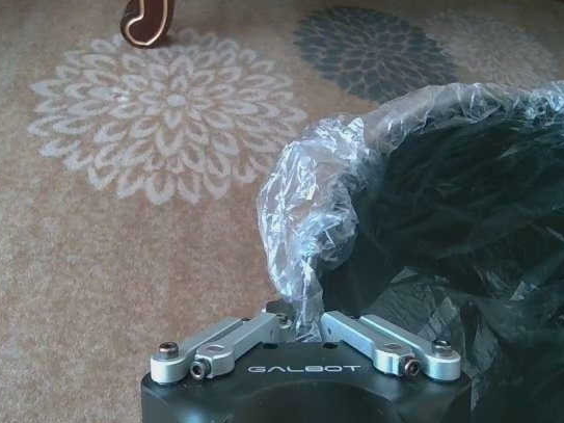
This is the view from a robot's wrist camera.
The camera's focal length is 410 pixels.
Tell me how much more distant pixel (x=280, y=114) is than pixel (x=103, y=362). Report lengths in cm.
29.7 centimetres.
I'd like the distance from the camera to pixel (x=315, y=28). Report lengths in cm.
Somewhere near 93.0 centimetres.
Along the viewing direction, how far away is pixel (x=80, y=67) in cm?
Pixel (x=80, y=67) sits about 71.1 centimetres away.
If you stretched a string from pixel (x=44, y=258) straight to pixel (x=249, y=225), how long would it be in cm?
My estimate is 26.7 centimetres.
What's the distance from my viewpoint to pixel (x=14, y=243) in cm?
49.8 centimetres or so.
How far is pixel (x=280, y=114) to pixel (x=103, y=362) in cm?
Straight line: 49.1 centimetres.
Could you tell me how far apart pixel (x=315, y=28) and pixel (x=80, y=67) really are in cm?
About 51.0 centimetres apart.
